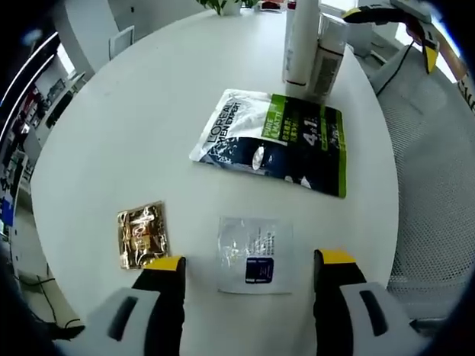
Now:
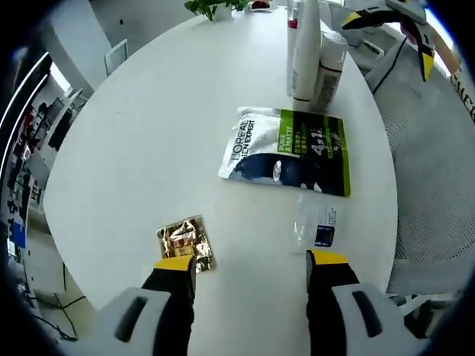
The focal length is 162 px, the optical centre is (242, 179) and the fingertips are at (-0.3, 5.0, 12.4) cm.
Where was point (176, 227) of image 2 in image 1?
[136, 213]
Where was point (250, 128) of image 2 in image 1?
[234, 110]
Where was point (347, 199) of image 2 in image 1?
[341, 200]
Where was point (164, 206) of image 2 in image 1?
[128, 189]
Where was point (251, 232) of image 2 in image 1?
[219, 228]
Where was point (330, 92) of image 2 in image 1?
[329, 78]
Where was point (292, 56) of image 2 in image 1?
[289, 38]
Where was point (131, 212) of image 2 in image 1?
[98, 193]
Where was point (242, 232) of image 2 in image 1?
[207, 226]
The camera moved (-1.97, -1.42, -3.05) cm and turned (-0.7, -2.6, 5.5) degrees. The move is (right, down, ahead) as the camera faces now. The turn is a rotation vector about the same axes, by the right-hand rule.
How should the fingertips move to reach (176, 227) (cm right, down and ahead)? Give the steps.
Same point in image 1: (136, 213)
Lens distortion: too large to triangulate
Estimated depth ≈ 17.3 cm
Right of the camera ≈ -7.8 cm
Down from the camera ≈ 5.6 cm
From the fingertips = (right, down, depth) - fingertips = (-7.8, 5.6, 17.3) - (-0.3, 5.0, 12.4) = (-7.5, 0.6, 4.9) cm
Is that point where the fingertips would close? no
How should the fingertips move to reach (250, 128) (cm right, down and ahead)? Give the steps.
Same point in image 1: (234, 110)
Lens distortion: too large to triangulate
Estimated depth ≈ 20.8 cm
Right of the camera ≈ 1.0 cm
Down from the camera ≈ -6.9 cm
From the fingertips = (right, down, depth) - fingertips = (1.0, -6.9, 20.8) - (-0.3, 5.0, 12.4) = (1.3, -11.9, 8.4) cm
Is that point where the fingertips would close? no
